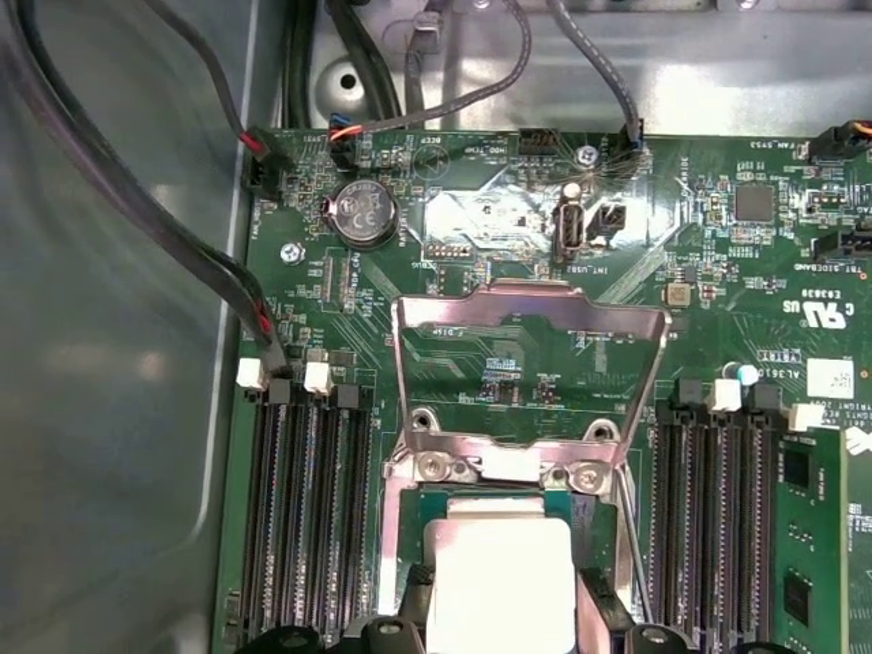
Could you work out how the green circuit board at x=725, y=217 must move to reach the chip at x=755, y=200, in terms of the camera's left/right, up/down and forward/back? I need it in centimeters. 0.9 cm right, then 0.5 cm up, then 0.1 cm back.
I'm curious, is the chip wider than 2.4 cm? Answer yes or no. No.
